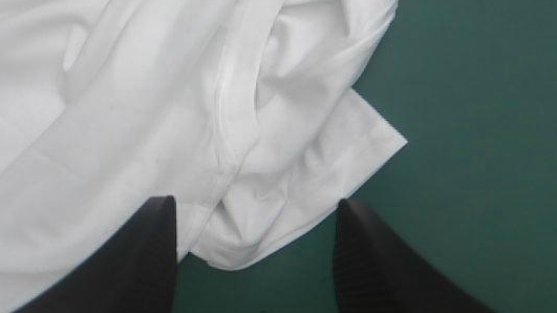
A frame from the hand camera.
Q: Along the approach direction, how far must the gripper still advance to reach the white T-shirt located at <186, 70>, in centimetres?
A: About 21.0 centimetres, forward only.
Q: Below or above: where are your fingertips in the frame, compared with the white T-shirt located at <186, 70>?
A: The fingertips appear below the white T-shirt located at <186, 70> in the frame.
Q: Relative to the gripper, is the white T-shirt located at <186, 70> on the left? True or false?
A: True
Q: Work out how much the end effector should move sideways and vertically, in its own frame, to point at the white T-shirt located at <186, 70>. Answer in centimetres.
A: Move the gripper 4.2 centimetres to the left and 2.6 centimetres down.
